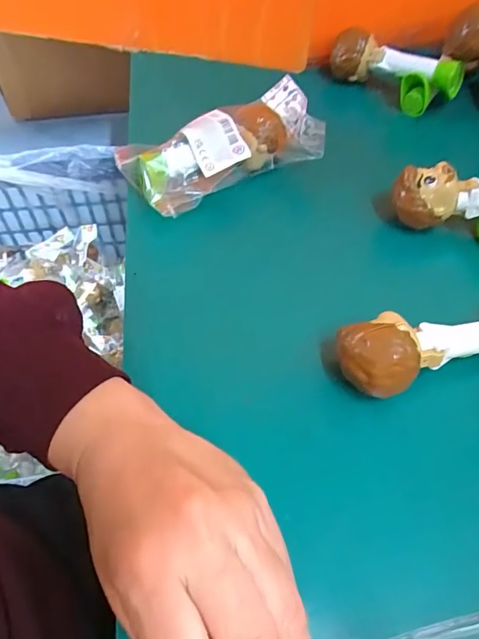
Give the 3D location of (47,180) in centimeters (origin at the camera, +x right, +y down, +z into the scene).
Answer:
(-36.0, -26.1, 88.0)

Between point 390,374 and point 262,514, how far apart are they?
0.105m

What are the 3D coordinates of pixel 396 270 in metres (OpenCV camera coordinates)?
(0.132, -0.041, 0.394)

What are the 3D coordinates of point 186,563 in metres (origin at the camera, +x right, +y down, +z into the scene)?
(-0.018, 0.082, 0.158)

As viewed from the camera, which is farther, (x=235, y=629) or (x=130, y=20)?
(x=130, y=20)

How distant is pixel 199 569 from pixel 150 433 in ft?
0.241

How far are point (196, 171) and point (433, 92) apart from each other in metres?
0.248

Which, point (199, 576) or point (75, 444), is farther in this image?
point (75, 444)

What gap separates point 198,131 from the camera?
1.179 ft

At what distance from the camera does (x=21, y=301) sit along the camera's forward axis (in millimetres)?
257

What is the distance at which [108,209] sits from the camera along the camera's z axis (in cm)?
98.8

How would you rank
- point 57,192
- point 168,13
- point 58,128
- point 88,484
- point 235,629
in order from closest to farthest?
point 235,629 < point 88,484 < point 168,13 < point 57,192 < point 58,128

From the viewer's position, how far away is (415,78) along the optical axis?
16.71 inches

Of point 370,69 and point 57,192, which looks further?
point 57,192

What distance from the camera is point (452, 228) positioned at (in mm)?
360

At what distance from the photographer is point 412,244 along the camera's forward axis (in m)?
0.380

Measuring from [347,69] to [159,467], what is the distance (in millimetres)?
417

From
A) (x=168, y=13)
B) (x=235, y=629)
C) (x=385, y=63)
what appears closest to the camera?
(x=235, y=629)

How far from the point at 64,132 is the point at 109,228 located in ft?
2.557

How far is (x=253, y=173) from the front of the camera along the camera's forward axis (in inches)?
14.94

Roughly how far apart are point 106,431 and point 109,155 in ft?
2.523

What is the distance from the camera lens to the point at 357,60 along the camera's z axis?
17.44 inches

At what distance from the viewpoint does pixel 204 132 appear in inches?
14.02
